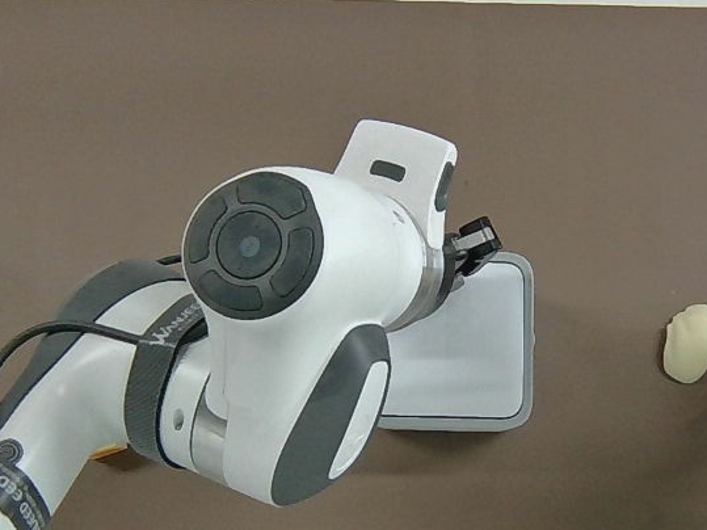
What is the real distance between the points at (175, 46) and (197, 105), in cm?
7.1
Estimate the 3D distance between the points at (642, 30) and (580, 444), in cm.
43.0
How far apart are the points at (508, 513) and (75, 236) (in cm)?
50.6
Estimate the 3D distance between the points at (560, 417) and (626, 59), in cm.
37.6
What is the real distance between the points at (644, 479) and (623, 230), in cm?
24.7
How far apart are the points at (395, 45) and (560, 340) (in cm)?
35.0
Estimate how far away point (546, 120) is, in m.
0.92
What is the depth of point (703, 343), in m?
0.85
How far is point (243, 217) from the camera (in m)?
0.42
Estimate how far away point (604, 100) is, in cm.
92.0
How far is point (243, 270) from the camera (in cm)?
41.8
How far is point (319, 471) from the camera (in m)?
0.47
